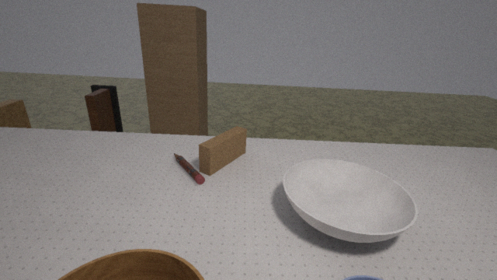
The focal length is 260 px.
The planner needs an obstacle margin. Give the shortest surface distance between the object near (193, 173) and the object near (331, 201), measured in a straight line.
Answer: 15.4 cm
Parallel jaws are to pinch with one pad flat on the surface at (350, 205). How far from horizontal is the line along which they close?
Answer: 88°
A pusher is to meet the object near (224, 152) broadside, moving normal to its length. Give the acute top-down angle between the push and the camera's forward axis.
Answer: 58°
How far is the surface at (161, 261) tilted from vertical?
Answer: 0°
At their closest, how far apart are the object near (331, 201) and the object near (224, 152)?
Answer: 14.8 cm
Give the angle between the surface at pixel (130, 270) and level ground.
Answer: 90°
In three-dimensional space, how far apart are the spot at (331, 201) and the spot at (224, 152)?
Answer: 22.8 cm
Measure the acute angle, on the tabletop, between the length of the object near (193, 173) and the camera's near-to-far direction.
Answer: 38°
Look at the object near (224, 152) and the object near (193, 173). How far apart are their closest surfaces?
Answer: 0.9 cm
